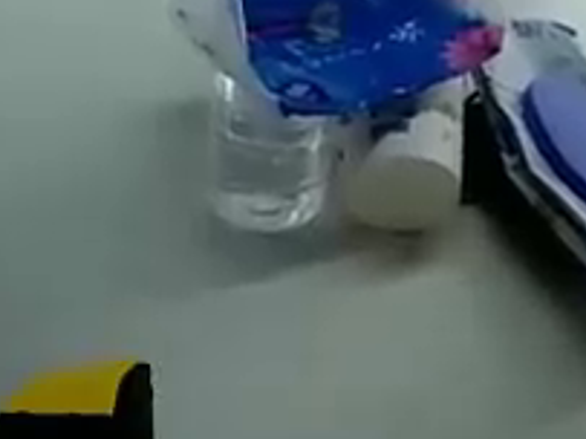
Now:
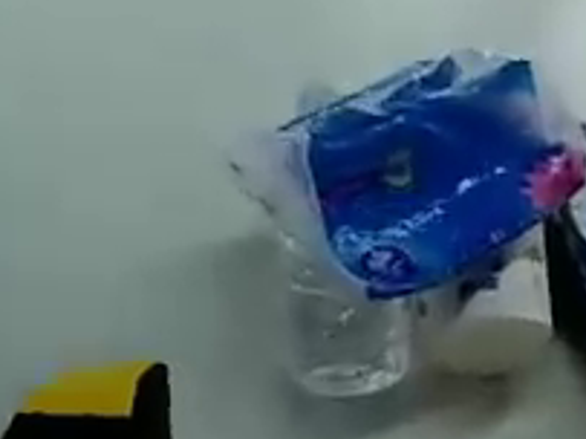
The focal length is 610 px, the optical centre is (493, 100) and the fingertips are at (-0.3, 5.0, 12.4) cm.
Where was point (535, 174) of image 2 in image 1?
[455, 42]
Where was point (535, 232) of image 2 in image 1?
[450, 91]
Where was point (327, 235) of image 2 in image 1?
[251, 61]
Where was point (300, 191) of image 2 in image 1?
[234, 28]
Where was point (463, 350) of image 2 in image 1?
[377, 199]
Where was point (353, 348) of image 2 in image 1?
[272, 180]
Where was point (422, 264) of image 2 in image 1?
[335, 96]
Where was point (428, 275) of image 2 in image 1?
[339, 105]
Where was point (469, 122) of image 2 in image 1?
out of view
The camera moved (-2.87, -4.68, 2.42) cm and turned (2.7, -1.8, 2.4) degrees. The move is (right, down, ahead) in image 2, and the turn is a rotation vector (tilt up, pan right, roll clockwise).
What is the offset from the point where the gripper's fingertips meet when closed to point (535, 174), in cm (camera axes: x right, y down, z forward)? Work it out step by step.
Same point in image 1: (455, 42)
Lens distortion: small
With the camera's turn undone = (455, 42) rotated by (-2.7, 1.8, -2.4) degrees = (473, 72)
Parallax in y = 72 − 174 = -102 px
Pixels from centre = 72 − 100 = -28 px
Depth = (focal length × move down − pixels from centre × move ahead) ÷ parallax = (610 × (-4.68) − (-28) × 2.42) ÷ (-102) = (-2854.8 − (-67.76)) ÷ (-102) = -2787.04 ÷ (-102) = 27.3 cm
Right of the camera = (x − centre x) × depth ÷ focal length = (535 − 493) × 27.3 ÷ 610 = 1.9 cm
Down from the camera = (y − centre y) × depth ÷ focal length = (174 − 100) × 27.3 ÷ 610 = 3.3 cm
From the fingertips = (right, down, depth) − fingertips = (1.9, 3.3, 27.3) − (-0.3, 5.0, 12.4) = (2.2, -1.7, 14.9) cm
Is that point where the fingertips would close? no
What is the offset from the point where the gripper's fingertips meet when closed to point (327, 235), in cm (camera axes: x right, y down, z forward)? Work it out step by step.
Same point in image 1: (251, 61)
Lens distortion: large, but it has little effect on this depth
With the camera's turn undone = (251, 61) rotated by (-2.7, 1.8, -2.4) degrees = (272, 100)
Parallax in y = 100 − 235 = -135 px
Pixels from centre = 100 − 100 = 0 px
Depth = (focal length × move down − pixels from centre × move ahead) ÷ parallax = (610 × (-4.68) − 0 × 2.42) ÷ (-135) = (-2854.8 − 0) ÷ (-135) = -2854.8 ÷ (-135) = 21.1 cm
Right of the camera ≈ -6.0 cm
Down from the camera ≈ 4.9 cm
From the fingertips = (right, down, depth) − fingertips = (-6.0, 4.9, 21.1) − (-0.3, 5.0, 12.4) = (-5.7, -0.1, 8.7) cm
Is that point where the fingertips would close? no
